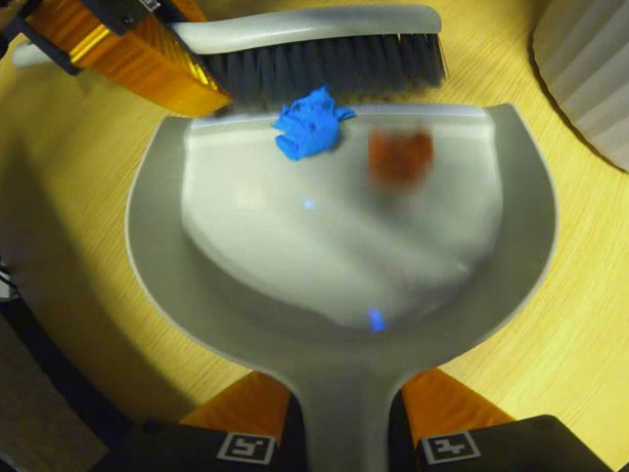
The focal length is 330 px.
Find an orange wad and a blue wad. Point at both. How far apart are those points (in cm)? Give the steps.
Orange wad: pixel (401, 155), depth: about 18.4 cm
Blue wad: pixel (309, 126), depth: about 17.4 cm
Difference in the image plane: about 5.5 cm
Depth difference = 18.4 - 17.4 = 1.0 cm
Total distance = sqrt(difference in the image plane^2 + depth difference^2) = sqrt(5.5^2 + 1.0^2) = 5.6 cm
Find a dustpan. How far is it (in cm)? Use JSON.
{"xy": [344, 245], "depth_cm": 17.4}
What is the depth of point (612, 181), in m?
0.204
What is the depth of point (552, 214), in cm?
13.2
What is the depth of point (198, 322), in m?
0.129
